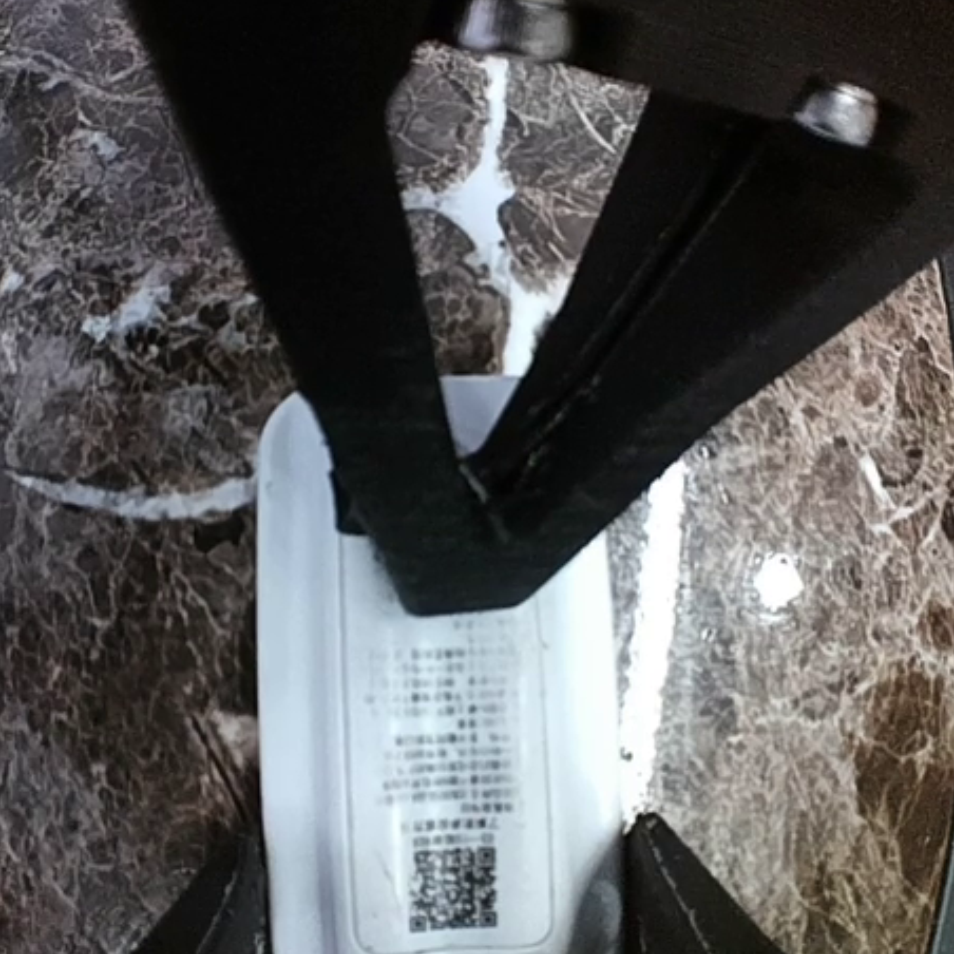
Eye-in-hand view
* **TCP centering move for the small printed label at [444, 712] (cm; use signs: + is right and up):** (-0.1, +2.7)
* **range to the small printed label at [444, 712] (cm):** 8.3
